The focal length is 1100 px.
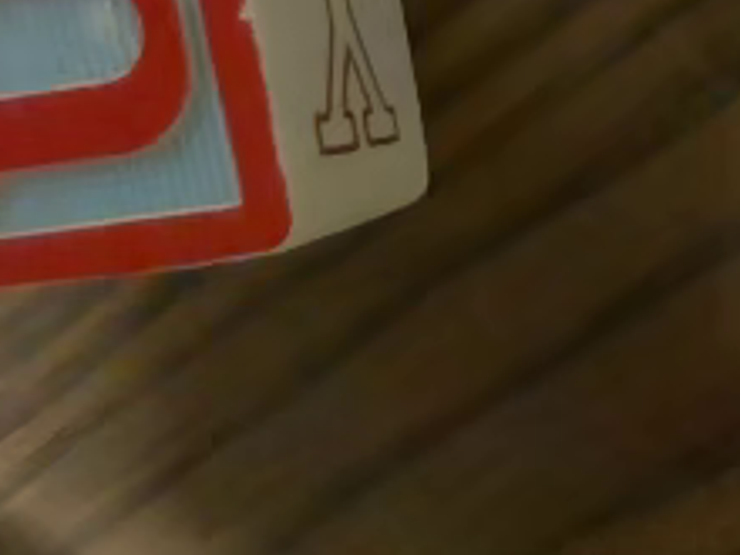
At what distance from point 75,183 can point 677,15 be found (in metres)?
0.05

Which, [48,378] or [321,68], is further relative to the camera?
[48,378]

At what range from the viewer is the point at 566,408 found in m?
0.10

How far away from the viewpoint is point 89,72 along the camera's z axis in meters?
0.08

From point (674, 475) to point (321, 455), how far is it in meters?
0.04

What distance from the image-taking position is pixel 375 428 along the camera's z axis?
111 mm

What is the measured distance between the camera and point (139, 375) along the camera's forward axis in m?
0.12

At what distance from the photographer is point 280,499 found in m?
0.12

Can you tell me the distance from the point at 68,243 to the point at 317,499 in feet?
0.14

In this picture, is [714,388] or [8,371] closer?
[714,388]

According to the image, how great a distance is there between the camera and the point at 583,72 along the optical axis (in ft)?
0.32

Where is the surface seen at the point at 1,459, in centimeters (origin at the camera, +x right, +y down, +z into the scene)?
(-3.8, 2.0, 12.7)

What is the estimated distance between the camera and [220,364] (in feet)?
0.38

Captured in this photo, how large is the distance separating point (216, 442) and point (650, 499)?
0.04 m

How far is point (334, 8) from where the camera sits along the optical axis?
8.7 cm

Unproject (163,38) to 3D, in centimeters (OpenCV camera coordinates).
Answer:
(-1.3, -1.5, 7.7)

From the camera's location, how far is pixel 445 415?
10.8 cm

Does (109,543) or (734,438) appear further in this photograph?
(109,543)

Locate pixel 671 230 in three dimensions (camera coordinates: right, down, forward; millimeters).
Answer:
(27, -4, 97)
